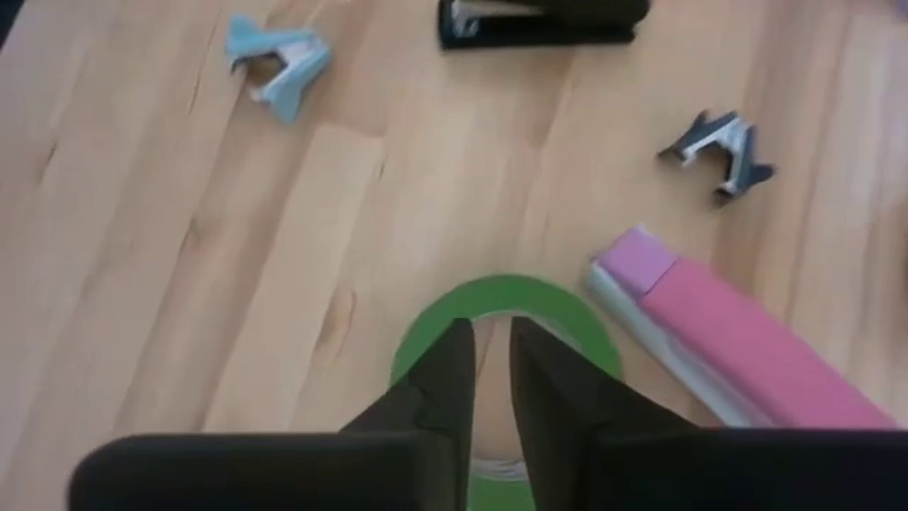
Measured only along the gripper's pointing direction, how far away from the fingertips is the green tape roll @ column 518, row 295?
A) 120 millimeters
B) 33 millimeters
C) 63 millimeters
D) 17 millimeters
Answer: A
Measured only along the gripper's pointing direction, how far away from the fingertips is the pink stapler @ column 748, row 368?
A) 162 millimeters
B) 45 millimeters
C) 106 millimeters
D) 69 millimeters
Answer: D
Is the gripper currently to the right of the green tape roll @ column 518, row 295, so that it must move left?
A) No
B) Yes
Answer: A
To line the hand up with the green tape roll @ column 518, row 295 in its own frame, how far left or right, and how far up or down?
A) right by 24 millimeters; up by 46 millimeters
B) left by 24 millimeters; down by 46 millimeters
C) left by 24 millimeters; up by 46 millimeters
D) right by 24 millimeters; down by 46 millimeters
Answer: D
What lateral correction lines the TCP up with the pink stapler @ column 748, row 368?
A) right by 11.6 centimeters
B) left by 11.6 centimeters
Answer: A
